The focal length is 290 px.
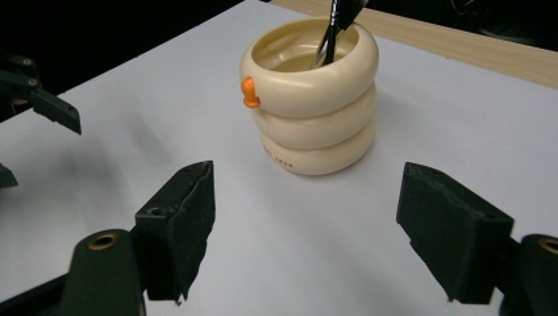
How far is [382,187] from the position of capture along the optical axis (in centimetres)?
22.7

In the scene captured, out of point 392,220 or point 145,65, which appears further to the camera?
point 145,65

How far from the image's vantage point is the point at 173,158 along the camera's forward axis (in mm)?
305

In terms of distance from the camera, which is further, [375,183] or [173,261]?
[375,183]

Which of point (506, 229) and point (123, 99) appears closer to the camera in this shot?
point (506, 229)

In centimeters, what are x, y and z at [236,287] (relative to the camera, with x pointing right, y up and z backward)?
(-3.0, -9.1, -20.1)

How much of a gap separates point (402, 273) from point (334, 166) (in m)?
0.09

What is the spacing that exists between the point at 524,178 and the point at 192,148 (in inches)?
11.46

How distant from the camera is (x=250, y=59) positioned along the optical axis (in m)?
0.20

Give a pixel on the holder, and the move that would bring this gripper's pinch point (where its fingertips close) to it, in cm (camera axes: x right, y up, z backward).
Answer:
(309,99), offset (1.1, 4.4, -7.3)

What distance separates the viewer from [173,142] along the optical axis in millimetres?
322

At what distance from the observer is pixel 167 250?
6.7cm

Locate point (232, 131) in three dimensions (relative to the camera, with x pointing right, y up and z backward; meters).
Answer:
(-0.051, 0.029, -0.313)

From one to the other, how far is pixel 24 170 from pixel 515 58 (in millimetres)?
601

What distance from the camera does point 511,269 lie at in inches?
2.57

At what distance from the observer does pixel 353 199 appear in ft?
0.74

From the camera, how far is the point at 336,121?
0.20 m

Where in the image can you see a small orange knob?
[248, 92]

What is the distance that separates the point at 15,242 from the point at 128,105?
0.20 m
